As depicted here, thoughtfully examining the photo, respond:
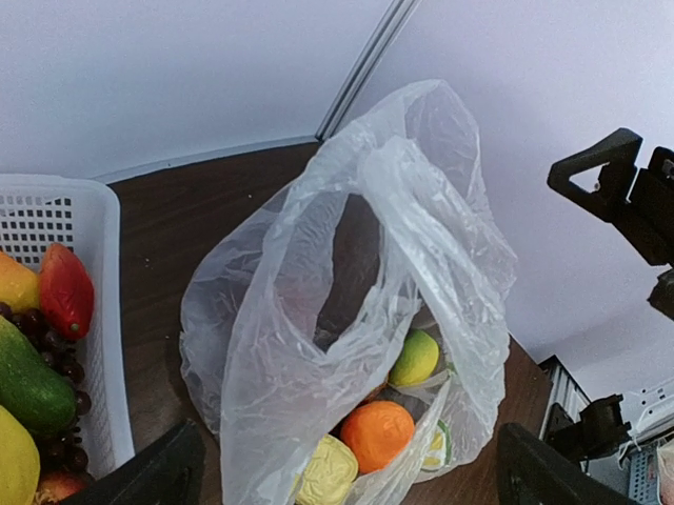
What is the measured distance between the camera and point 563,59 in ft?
1.479

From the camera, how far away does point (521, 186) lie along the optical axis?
57.6cm

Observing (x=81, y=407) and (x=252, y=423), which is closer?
(x=252, y=423)

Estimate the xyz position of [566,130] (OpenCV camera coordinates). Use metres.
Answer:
(0.374, -0.225, 0.495)

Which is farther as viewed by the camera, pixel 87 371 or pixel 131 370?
pixel 131 370

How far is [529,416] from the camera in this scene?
507mm

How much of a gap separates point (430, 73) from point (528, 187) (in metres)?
0.284

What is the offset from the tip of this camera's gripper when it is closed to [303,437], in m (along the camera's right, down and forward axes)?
(-0.017, 0.011, 0.027)

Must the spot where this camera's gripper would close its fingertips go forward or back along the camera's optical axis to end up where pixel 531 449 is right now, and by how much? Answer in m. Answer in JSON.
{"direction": "back", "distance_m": 0.021}

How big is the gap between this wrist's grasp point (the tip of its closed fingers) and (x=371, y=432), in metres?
0.254

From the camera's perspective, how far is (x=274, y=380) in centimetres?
12.6

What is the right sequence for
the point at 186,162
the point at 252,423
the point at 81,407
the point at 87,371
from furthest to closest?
the point at 186,162 → the point at 87,371 → the point at 81,407 → the point at 252,423

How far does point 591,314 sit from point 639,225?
0.488 metres

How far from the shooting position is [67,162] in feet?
1.144

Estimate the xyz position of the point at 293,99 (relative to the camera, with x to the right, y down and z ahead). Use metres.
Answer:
(-0.098, -0.307, 0.611)

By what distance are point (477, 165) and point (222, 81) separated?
1.335 ft

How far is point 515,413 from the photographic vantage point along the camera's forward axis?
49.5cm

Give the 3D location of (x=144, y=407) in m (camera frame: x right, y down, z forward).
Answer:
(-0.185, 0.133, 0.272)

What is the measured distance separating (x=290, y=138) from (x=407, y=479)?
663 mm

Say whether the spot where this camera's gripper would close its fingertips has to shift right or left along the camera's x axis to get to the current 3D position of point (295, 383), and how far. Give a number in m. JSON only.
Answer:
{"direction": "left", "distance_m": 0.020}

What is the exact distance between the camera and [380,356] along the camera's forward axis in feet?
0.485

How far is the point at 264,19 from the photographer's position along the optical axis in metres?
0.416

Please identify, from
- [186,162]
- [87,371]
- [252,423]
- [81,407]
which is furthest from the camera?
[186,162]

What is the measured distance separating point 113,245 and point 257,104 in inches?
15.76

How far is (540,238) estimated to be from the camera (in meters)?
0.585

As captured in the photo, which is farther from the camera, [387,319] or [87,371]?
[87,371]

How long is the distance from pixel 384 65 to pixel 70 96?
574mm
